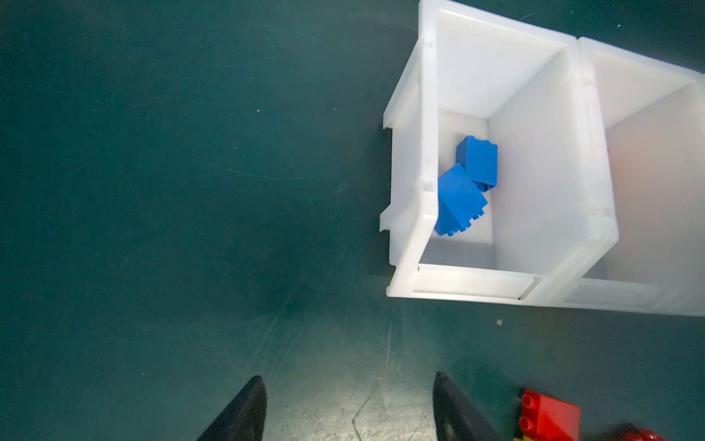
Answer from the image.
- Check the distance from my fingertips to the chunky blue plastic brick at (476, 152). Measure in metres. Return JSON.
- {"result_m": 0.204}
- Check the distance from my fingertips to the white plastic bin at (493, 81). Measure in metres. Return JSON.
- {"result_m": 0.236}
